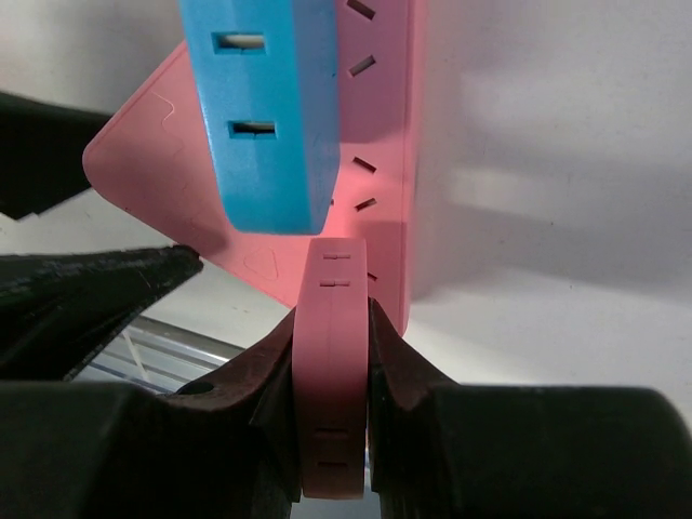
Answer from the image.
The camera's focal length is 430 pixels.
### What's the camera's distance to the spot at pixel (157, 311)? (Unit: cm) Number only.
28.1

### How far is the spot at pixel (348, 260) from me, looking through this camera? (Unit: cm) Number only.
11.5

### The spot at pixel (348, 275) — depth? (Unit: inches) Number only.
4.3

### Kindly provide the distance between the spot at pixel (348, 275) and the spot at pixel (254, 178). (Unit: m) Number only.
0.034

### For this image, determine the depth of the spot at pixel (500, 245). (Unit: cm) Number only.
16.3

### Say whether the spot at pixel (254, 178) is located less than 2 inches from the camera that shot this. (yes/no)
No.

